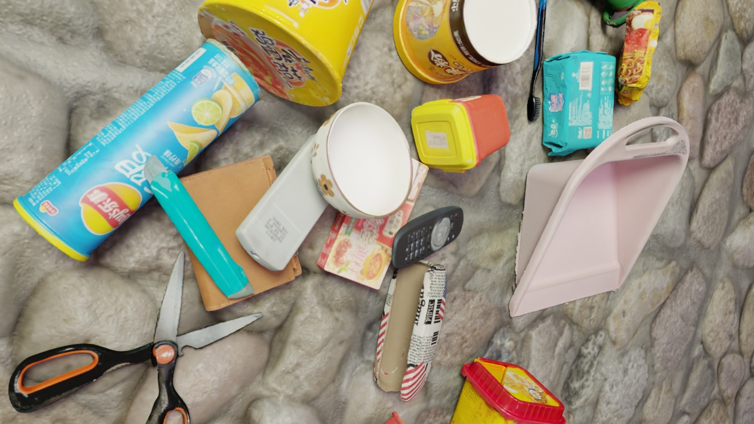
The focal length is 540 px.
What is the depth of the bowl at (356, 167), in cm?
53.6
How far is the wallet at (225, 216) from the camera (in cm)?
53.3
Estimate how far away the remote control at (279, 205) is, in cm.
53.6
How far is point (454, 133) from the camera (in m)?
0.57
